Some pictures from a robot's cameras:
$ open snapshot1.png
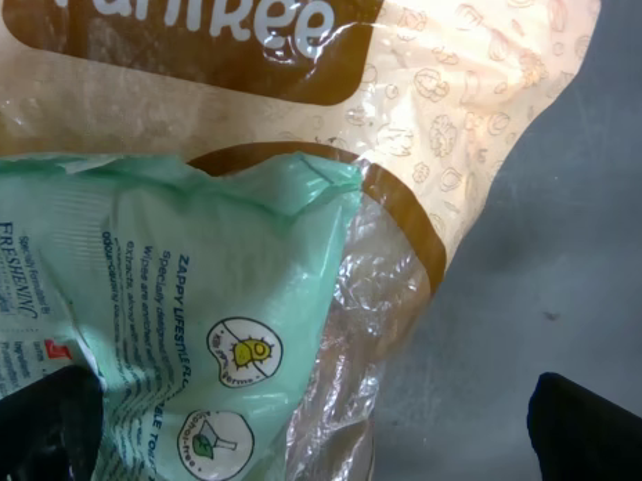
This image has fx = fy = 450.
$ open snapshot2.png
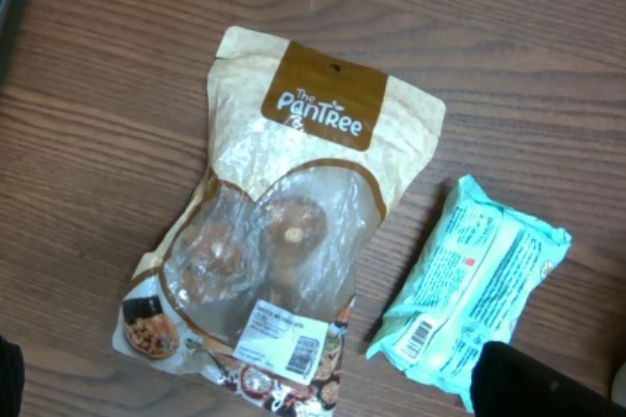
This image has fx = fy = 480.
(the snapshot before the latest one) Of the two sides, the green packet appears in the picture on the left.
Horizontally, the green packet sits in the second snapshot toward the right.
